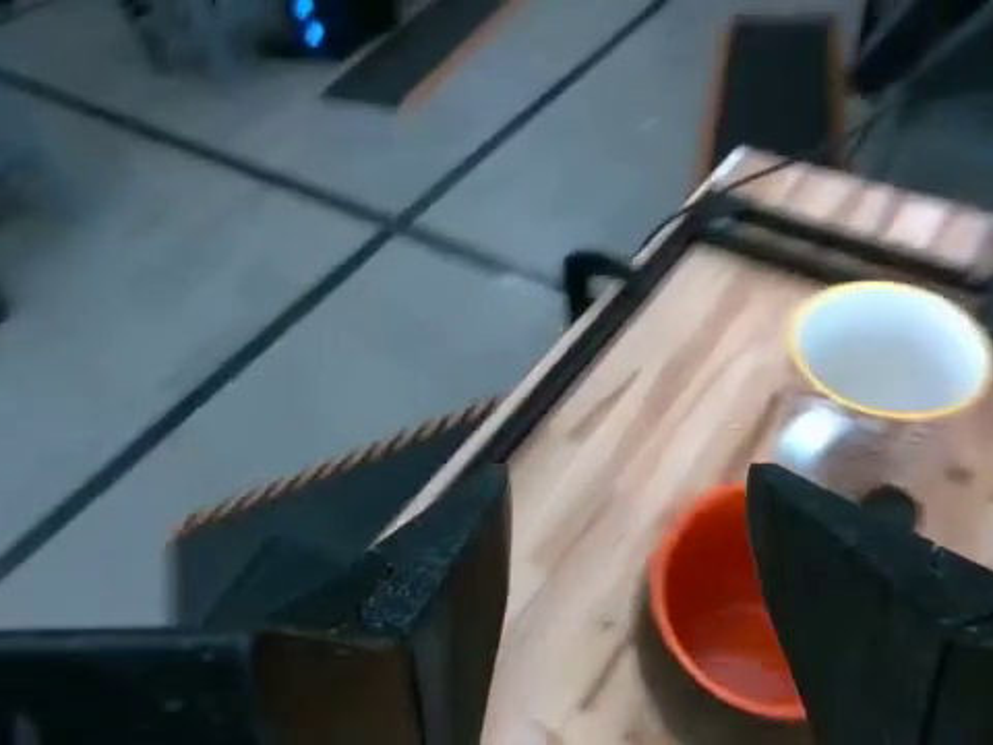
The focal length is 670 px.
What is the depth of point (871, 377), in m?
0.291
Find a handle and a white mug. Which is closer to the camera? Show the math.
Handle: pixel (588, 265), depth ≈ 75.3 cm
White mug: pixel (890, 352), depth ≈ 29.7 cm
Comparison: 29.7 < 75.3
Closer to the camera: white mug
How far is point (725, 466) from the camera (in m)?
0.595
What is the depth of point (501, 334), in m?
2.064
